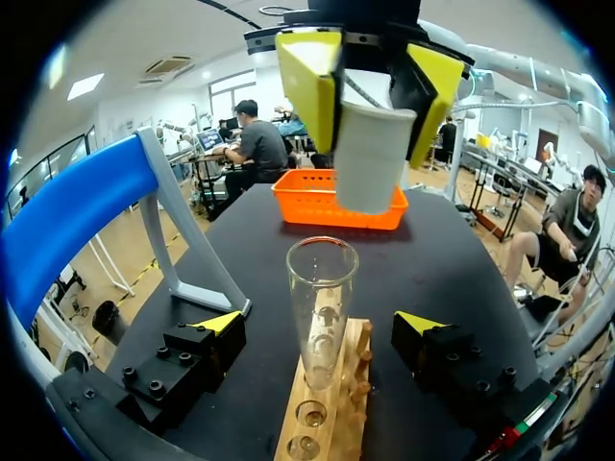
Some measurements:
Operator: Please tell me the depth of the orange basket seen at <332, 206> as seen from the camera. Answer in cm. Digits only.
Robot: 41.8
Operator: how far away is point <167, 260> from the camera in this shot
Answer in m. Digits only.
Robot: 0.256
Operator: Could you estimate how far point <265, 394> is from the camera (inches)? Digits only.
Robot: 7.0
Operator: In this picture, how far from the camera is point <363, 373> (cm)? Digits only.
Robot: 18.2
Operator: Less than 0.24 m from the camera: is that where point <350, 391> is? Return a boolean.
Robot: True
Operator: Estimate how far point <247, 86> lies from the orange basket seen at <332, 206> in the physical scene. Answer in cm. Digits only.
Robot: 603.7
